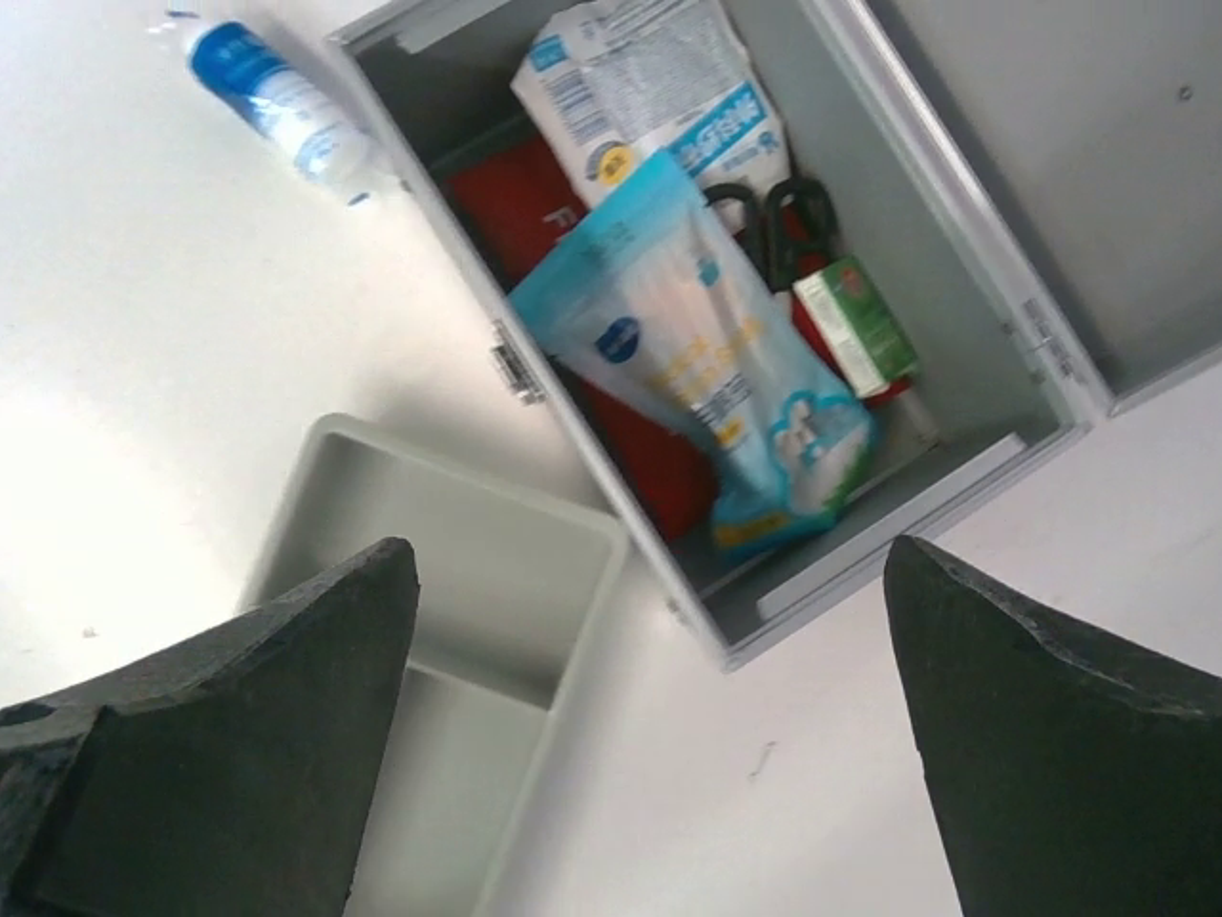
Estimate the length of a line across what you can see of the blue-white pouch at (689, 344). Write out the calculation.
True span ≈ 16.7 cm
Endpoints: (582, 223), (838, 512)
Span in pixels = √((838 - 582)² + (512 - 223)²) = 386 px
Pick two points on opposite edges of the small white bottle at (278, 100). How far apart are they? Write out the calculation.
True span ≈ 3.2 cm
Endpoints: (254, 128), (303, 74)
Span in pixels = √((303 - 254)² + (128 - 74)²) = 73 px
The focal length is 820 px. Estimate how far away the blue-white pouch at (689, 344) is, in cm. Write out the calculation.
Distance = focal length × true span / span in pixels = 820 × 16.7 / 386 = 35.5 cm
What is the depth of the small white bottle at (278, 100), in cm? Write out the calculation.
Distance = focal length × true span / span in pixels = 820 × 3.2 / 73 = 35.9 cm
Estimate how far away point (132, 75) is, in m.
0.38
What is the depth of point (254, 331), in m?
0.38
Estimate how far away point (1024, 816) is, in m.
0.10
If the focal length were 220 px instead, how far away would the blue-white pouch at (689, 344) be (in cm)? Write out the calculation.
Distance = focal length × true span / span in pixels = 220 × 16.7 / 386 = 9.5 cm
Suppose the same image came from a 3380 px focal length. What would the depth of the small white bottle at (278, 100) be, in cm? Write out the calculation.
Distance = focal length × true span / span in pixels = 3380 × 3.2 / 73 = 148.2 cm
